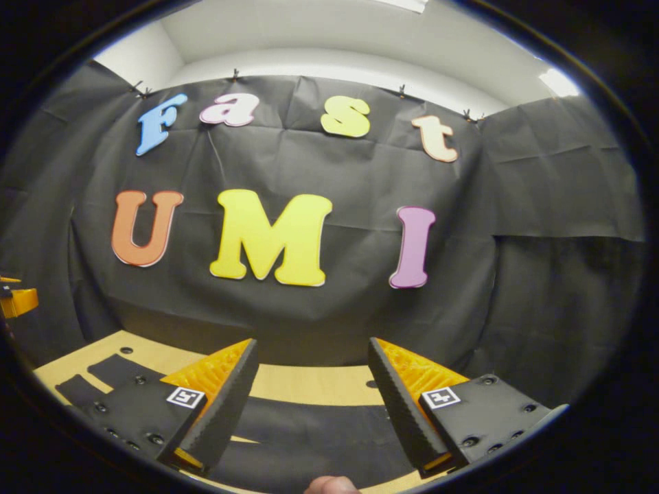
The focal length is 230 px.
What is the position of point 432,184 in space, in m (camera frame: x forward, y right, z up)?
(0.763, 0.407, 0.279)

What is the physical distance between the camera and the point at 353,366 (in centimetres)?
67.5

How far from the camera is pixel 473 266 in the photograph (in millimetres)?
779

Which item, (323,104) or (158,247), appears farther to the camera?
(323,104)

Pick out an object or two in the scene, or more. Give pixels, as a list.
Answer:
- jeans (299, 429)

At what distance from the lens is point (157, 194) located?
21.87 inches

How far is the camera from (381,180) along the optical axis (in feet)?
2.430

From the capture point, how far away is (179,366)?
0.460 meters

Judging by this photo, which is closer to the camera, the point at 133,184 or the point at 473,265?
the point at 133,184

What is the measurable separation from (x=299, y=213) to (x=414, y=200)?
420mm

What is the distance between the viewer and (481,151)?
0.810 meters

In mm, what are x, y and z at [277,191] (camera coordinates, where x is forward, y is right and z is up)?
(675, -165, 206)

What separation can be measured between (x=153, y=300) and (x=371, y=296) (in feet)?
2.420

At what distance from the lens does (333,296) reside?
2.185 ft

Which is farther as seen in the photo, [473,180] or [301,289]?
[473,180]

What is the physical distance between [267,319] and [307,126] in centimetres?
79.4

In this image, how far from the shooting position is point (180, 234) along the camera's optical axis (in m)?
0.591

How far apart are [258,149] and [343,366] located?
911 mm
